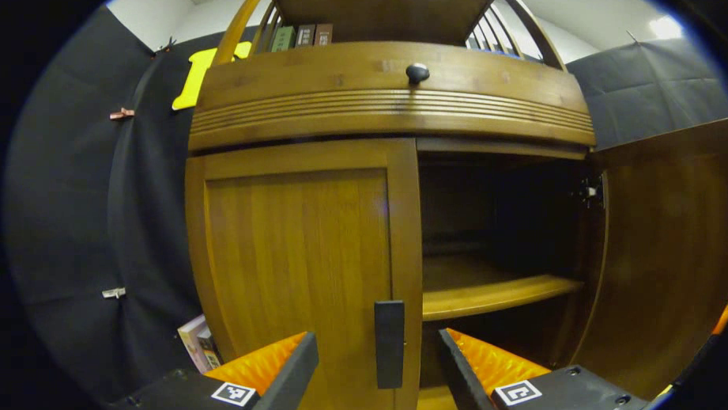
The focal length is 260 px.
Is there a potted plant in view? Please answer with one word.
No
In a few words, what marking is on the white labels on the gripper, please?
Black-and-white square marker patterns
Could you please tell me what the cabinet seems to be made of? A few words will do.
Brown wood
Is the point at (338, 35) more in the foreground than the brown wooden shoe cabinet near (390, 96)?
No.
